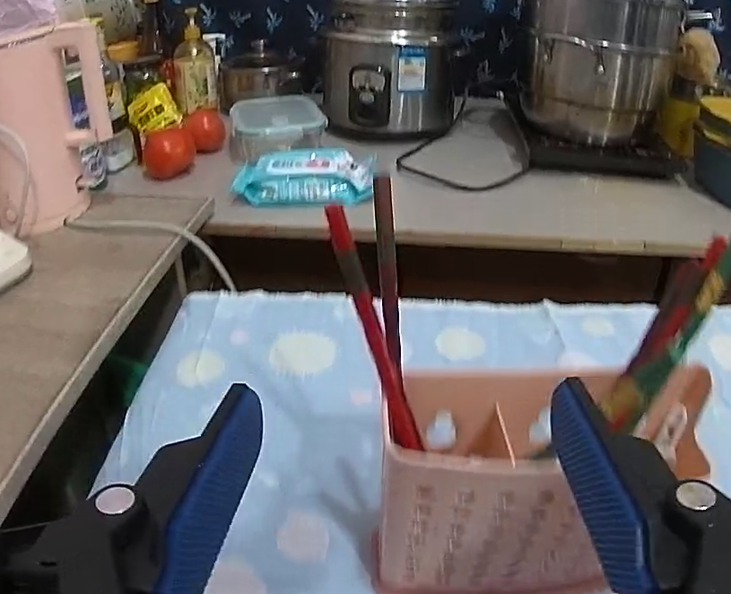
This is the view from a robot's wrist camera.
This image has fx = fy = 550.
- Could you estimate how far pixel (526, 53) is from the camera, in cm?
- Close to 82.2 centimetres.
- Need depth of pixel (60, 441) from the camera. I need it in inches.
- It's 16.2 inches away.
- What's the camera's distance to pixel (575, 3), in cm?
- Close to 70.2 centimetres.
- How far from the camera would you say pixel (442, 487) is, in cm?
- Maybe 23.6 centimetres.
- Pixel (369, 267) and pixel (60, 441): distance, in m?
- 0.454 metres
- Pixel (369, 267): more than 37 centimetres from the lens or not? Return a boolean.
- True
